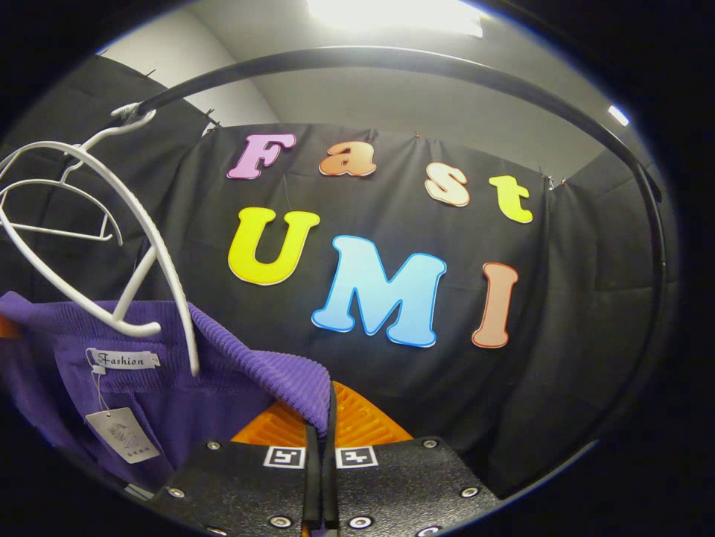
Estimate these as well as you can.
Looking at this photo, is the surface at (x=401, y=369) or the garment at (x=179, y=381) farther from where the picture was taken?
surface at (x=401, y=369)
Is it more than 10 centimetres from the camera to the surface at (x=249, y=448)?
nope
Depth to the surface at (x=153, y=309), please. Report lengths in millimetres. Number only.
128
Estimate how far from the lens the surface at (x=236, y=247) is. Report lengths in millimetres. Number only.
743
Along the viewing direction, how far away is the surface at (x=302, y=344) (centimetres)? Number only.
60.8
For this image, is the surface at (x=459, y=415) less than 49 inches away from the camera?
yep
